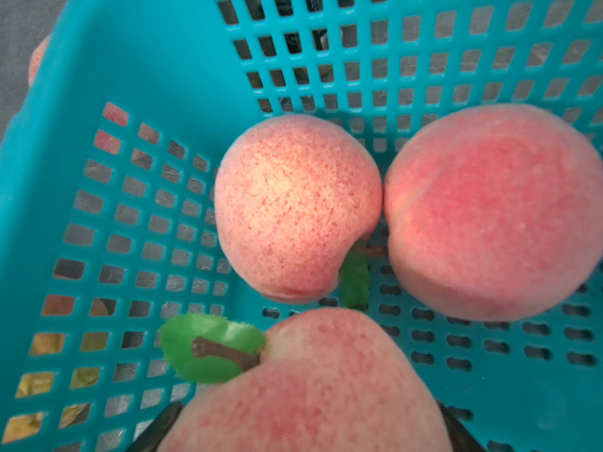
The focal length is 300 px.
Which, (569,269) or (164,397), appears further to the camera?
(164,397)

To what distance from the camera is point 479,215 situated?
84 mm

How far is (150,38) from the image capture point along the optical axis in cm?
11.2

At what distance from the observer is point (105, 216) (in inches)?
4.17

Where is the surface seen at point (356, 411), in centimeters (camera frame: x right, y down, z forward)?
(1.1, 3.5, 6.3)

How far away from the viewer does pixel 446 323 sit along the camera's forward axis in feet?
0.46

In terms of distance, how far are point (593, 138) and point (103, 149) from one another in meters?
0.20

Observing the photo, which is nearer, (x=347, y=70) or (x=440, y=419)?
(x=440, y=419)

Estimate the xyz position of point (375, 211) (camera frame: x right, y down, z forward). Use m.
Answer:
(0.027, -0.005, 0.112)

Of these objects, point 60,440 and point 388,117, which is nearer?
point 60,440

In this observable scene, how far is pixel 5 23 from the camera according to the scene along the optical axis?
31.4cm

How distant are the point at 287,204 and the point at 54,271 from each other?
0.08 metres

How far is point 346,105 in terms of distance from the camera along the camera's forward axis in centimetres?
13.2

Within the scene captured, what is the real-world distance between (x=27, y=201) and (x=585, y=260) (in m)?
0.16

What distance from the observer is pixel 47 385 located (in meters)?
0.10

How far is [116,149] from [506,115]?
0.435 feet

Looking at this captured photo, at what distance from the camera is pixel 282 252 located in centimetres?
10.4

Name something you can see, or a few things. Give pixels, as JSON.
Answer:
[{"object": "peach", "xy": [301, 413]}]
